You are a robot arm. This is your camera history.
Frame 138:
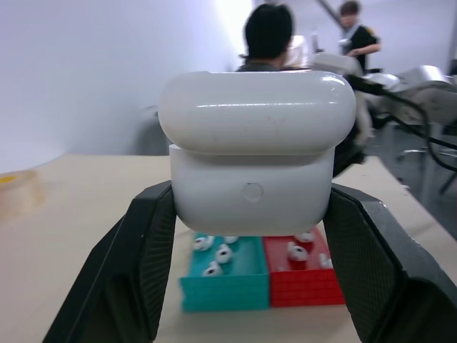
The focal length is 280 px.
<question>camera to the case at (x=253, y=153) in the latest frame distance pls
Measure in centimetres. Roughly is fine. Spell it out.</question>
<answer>eight centimetres</answer>
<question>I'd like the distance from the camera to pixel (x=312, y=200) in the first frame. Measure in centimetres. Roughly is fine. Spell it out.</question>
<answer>eight centimetres</answer>
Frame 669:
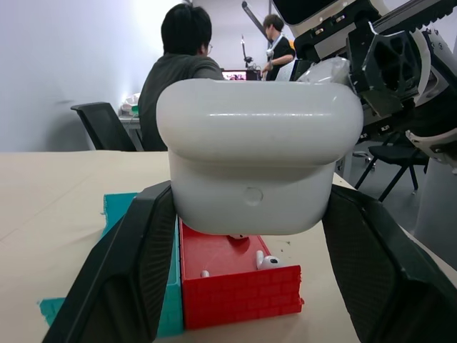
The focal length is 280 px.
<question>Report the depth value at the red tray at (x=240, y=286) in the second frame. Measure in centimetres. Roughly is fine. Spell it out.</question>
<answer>eighteen centimetres</answer>
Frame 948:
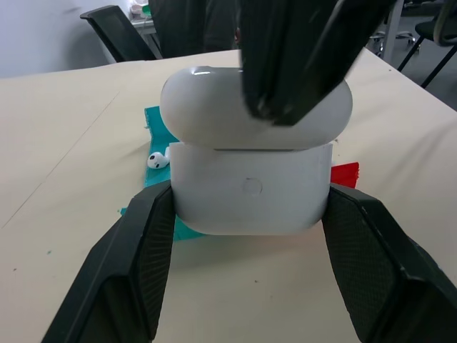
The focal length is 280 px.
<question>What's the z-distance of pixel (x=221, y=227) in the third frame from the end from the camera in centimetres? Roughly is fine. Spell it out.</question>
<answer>nine centimetres</answer>
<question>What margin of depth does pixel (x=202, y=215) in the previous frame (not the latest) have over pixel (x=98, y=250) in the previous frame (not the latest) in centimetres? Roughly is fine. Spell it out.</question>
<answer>two centimetres</answer>
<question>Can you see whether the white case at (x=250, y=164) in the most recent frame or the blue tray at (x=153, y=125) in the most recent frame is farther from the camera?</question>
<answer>the blue tray</answer>
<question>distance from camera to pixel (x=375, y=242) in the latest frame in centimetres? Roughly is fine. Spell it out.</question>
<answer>six centimetres</answer>
